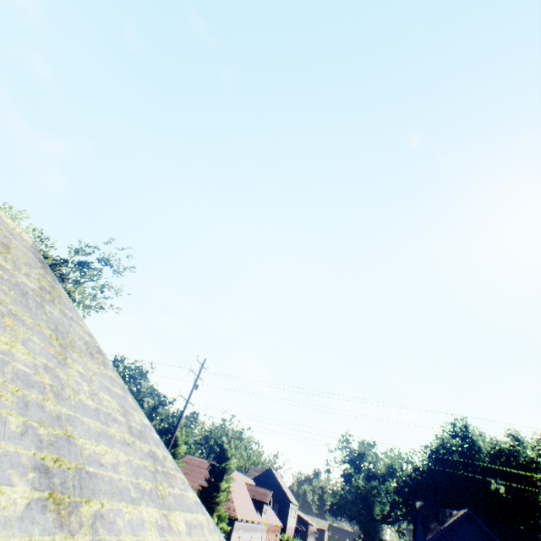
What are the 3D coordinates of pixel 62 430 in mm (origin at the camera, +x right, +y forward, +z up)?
(-2371, 3078, -1823)

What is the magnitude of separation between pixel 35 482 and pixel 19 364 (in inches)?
53.2

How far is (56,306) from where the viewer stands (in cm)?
487

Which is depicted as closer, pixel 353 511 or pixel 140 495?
pixel 140 495

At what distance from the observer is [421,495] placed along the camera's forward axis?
159 ft

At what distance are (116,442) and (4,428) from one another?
1802mm

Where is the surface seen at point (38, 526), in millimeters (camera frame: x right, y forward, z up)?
(-1868, 2178, -2059)

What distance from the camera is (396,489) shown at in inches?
2258

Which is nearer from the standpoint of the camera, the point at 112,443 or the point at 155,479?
the point at 112,443

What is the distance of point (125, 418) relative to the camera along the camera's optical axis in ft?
15.0

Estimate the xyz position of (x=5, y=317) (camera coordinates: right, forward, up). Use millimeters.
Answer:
(-3350, 3420, -593)

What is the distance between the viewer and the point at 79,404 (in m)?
3.67

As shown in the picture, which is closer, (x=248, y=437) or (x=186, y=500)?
(x=186, y=500)

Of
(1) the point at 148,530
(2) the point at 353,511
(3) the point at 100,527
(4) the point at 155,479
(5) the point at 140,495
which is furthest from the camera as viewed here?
(2) the point at 353,511

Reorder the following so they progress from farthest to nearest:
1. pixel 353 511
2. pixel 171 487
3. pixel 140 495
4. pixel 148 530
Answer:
pixel 353 511
pixel 171 487
pixel 140 495
pixel 148 530

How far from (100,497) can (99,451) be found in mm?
588

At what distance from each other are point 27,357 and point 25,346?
185 mm

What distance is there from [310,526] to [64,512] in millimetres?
104205

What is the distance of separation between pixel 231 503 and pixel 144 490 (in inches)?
1356

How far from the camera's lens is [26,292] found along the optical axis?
425 centimetres

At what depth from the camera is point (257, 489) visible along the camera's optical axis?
39.3 m

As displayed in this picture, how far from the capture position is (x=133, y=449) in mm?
4199

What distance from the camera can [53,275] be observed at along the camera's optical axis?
5656 mm
